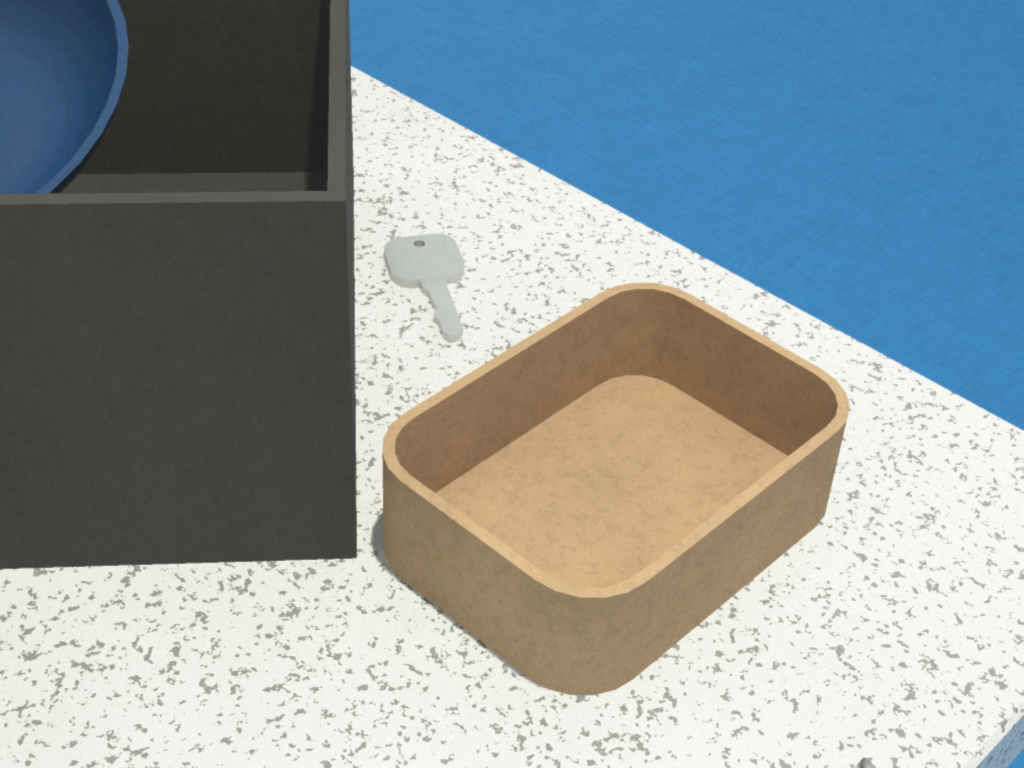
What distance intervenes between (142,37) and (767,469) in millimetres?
262

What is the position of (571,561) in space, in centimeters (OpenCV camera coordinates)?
(1.7, 5.0, 44.9)

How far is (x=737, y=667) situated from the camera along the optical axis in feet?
1.398

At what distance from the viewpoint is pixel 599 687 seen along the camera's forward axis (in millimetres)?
415

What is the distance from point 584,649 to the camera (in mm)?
405

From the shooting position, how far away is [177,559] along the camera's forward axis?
44.5cm

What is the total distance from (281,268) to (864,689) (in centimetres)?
18.7

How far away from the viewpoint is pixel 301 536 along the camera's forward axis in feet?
1.455

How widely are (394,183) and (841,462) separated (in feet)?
0.676

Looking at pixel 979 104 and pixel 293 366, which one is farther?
pixel 979 104

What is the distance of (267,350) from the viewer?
0.400m

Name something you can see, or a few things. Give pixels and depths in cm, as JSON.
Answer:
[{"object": "tray", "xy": [609, 482], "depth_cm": 47.4}]

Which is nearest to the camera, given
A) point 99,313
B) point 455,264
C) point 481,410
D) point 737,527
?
point 99,313

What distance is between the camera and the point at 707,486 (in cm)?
47.5

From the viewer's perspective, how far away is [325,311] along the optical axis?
15.51 inches

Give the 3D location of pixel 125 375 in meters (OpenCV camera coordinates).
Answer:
(-0.097, -0.002, 0.402)

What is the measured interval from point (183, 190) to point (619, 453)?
203 mm

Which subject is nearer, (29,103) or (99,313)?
(99,313)
